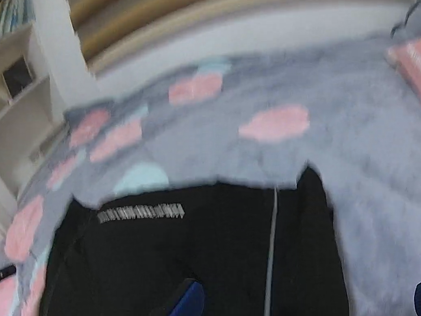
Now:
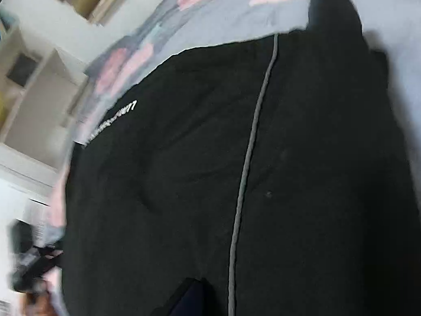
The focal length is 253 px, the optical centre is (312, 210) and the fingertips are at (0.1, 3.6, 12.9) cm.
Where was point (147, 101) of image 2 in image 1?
[190, 214]
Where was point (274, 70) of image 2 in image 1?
[278, 218]
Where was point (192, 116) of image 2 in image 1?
[224, 239]
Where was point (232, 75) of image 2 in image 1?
[250, 214]
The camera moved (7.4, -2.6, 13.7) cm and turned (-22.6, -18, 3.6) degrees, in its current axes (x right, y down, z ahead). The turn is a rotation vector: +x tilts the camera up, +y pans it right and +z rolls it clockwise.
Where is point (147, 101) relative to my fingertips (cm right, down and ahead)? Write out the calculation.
Same point in image 1: (190, 214)
Lens distortion: too large to triangulate
Estimated depth ~ 16.7 cm
Right of the camera ~ -14.0 cm
Down from the camera ~ -9.3 cm
Offset = (right, down, depth) - fingertips = (-14.0, -9.3, 16.7) - (0.1, 3.6, 12.9) = (-14.1, -12.9, 3.8) cm
Between the fingers? no
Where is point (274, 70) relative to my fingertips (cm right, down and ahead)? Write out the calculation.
Same point in image 1: (278, 218)
Lens distortion: large, but it mostly cancels out here
Without the rotation = (278, 218) rotated by (22.6, 18, -3.6) degrees = (357, 112)
Shift in x = 357 - 274 = 83 px
Pixels from centre = 357 - 312 = 45 px
Depth = (focal length * move right - pixels from centre * move ahead) / shift = (253 * 7.4 - 45 * 13.7) / 83 = (1872.2 - 616.5) / 83 = 1255.7 / 83 = 15.1 cm
Right of the camera ~ -2.5 cm
Down from the camera ~ -9.5 cm
Offset = (right, down, depth) - fingertips = (-2.5, -9.5, 15.1) - (0.1, 3.6, 12.9) = (-2.6, -13.1, 2.2) cm
Between the fingers? no
